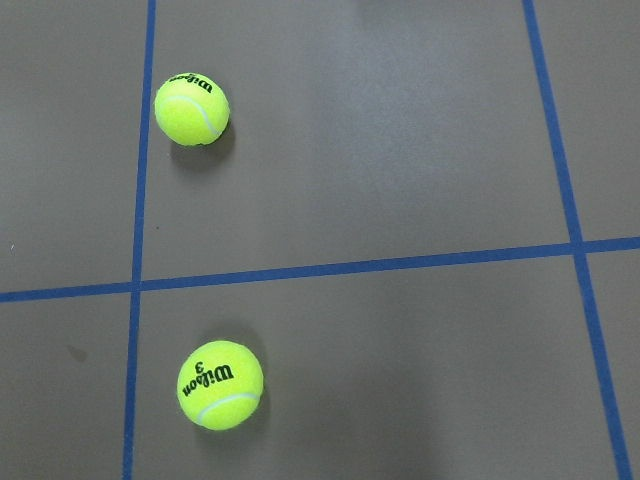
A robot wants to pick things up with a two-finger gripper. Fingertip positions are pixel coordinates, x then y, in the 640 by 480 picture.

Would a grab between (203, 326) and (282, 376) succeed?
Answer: No

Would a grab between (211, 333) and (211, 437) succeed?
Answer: Yes

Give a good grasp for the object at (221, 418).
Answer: [[217, 328], [232, 441]]

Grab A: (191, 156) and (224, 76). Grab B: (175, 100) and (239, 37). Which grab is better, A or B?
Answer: A

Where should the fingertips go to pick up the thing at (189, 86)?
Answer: [[160, 144], [229, 83]]

